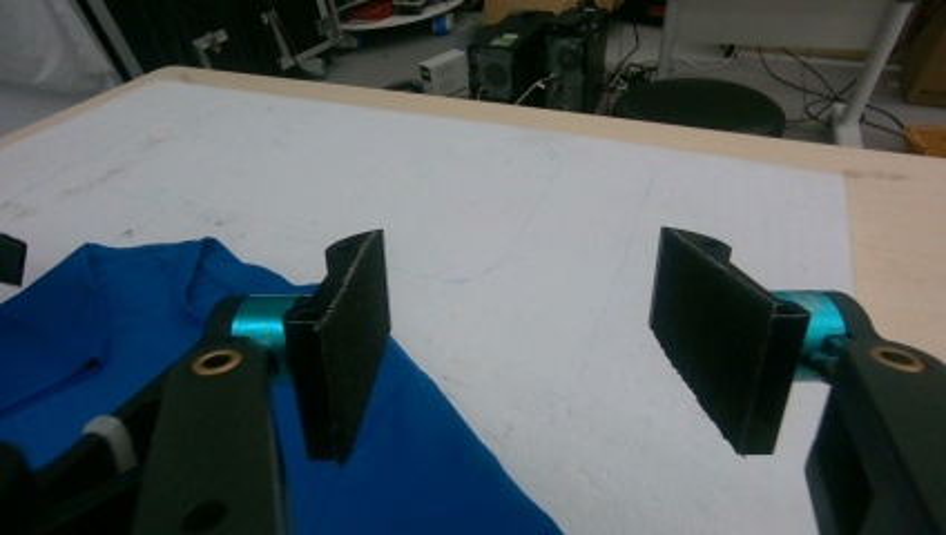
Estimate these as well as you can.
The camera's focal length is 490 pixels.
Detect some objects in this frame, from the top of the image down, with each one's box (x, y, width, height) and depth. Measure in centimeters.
white box: [419, 49, 50, 47]; 193.5 cm
white table: [0, 69, 946, 464]; 32.7 cm
black round stool: [611, 78, 174, 60]; 92.5 cm
blue cloth: [0, 239, 558, 294]; 30.4 cm

